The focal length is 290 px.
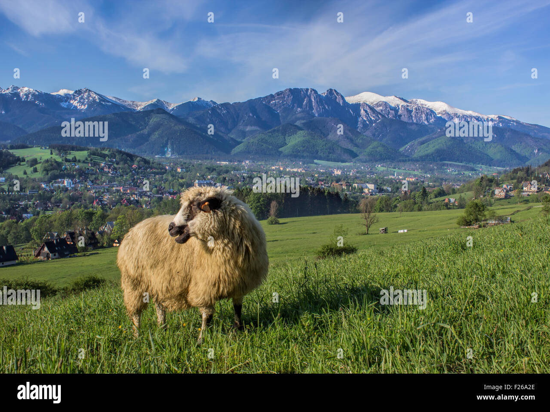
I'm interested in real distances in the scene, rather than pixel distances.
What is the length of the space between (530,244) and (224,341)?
780cm

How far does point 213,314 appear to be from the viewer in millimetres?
4655

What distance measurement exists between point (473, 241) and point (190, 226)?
900cm

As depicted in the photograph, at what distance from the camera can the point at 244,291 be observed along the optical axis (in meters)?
4.59

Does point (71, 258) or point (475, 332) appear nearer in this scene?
point (475, 332)

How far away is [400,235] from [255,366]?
2699 inches

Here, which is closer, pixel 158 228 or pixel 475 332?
pixel 475 332

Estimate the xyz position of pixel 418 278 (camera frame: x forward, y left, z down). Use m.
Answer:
(5.60, -2.74, 1.39)

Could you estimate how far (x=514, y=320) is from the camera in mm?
3221

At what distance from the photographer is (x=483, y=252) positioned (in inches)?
282

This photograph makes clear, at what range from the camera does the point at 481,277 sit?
4886 mm

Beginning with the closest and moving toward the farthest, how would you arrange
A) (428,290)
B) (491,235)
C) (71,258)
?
1. (428,290)
2. (491,235)
3. (71,258)

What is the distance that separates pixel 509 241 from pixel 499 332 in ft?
20.6

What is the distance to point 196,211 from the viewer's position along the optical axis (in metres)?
4.46

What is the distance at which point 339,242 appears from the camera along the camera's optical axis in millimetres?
20889

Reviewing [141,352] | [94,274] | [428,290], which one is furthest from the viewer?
[94,274]

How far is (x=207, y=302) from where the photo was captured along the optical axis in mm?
4491

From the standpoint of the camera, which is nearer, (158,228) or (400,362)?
(400,362)

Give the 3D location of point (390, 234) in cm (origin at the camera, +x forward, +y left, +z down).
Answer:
(7015, -2745, 678)

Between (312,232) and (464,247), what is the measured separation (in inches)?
2799

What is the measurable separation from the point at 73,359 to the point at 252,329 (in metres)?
2.17

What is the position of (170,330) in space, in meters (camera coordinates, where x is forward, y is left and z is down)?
(4.24, 1.50, 1.80)

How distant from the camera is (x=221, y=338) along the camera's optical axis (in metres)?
3.81
